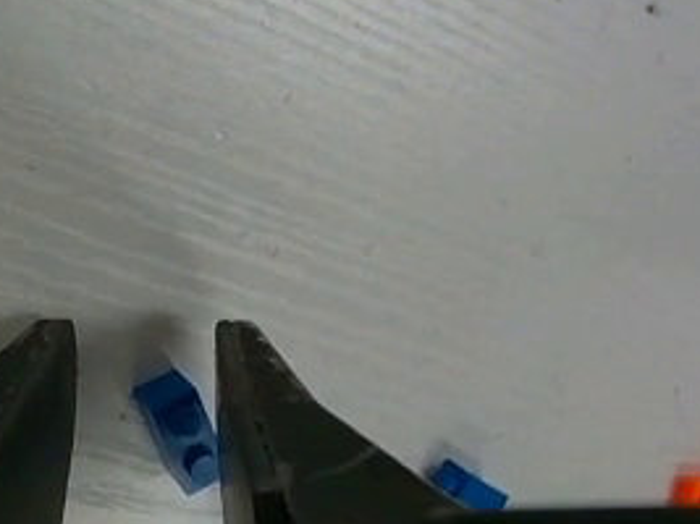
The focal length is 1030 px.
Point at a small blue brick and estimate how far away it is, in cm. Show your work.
Pixel: (171, 404)
Edge pixels: (158, 378), (206, 483)
Apparent size = √((206 - 158)² + (483 - 378)²) = 115 px
Actual size ≈ 1.7 cm
Depth = focal length · actual size / apparent size = 1030 · 1.7 / 115 = 15.2 cm
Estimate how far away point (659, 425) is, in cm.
19.8
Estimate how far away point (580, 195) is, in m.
0.181
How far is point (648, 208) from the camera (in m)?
0.186
